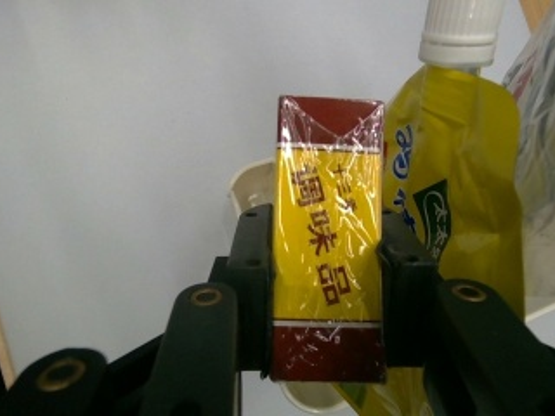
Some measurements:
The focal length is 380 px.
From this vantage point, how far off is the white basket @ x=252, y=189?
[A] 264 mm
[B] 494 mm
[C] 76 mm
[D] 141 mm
[A]
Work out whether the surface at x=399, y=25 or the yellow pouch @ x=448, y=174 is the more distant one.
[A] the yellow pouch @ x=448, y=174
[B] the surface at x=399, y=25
[B]
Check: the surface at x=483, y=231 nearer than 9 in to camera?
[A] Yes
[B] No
[A]
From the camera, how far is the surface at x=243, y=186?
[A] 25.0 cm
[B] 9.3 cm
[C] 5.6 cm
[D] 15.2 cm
[A]
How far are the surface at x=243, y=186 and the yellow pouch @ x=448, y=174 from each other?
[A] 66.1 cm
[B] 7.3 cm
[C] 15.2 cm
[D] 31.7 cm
[C]
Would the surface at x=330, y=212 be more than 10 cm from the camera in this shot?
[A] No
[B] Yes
[A]
